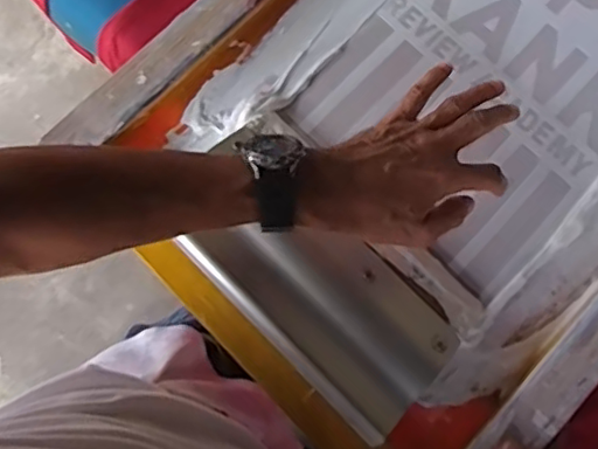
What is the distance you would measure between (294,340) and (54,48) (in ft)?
4.303

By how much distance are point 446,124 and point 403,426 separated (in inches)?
9.51

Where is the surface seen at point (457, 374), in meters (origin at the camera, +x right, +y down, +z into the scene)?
(0.132, 0.120, 0.549)

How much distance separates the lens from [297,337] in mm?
526

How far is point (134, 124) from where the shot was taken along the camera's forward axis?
57.9 centimetres

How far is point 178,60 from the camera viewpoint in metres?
0.572

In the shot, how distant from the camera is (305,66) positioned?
58.8 centimetres

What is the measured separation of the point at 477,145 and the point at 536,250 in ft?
0.338

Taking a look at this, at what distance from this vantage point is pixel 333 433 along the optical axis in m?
0.526

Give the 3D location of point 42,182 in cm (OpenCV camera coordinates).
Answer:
(-14.5, -2.6, 39.1)

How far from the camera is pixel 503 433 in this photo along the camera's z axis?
511 millimetres

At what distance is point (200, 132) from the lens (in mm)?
592

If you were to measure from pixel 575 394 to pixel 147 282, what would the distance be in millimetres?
1155

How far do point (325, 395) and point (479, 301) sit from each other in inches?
5.90

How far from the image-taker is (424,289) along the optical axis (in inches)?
21.25

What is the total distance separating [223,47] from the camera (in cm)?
58.9

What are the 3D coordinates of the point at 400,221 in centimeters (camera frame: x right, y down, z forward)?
(7.4, -0.4, 47.0)
